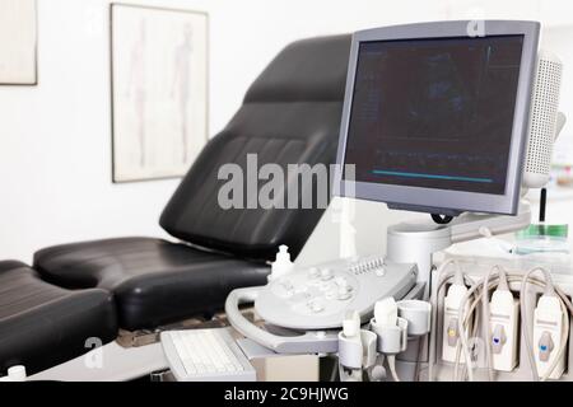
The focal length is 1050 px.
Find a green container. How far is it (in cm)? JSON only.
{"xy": [543, 239], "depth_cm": 244.3}
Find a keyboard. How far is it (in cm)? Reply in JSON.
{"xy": [205, 356], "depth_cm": 207.0}
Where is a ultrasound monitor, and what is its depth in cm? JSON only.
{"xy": [437, 116], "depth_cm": 211.9}
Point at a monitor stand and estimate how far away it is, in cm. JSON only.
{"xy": [447, 235], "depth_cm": 220.6}
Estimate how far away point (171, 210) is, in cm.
336.2
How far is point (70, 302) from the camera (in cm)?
245.0
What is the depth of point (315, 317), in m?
2.04
